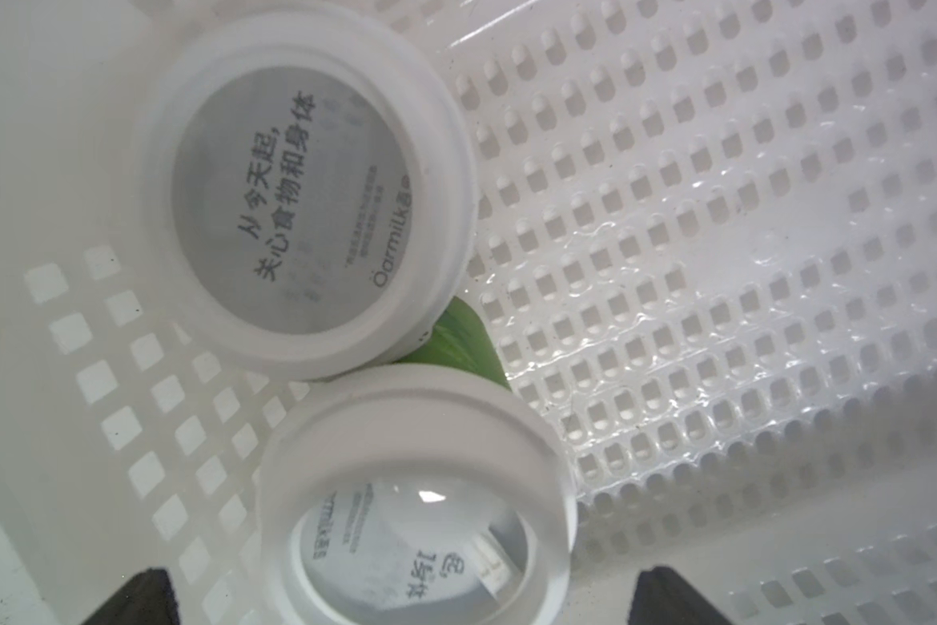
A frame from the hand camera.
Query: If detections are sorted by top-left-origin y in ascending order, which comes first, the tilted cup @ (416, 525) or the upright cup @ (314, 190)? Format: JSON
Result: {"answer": "the upright cup"}
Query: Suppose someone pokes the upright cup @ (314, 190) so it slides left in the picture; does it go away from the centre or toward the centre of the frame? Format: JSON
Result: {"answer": "away from the centre"}
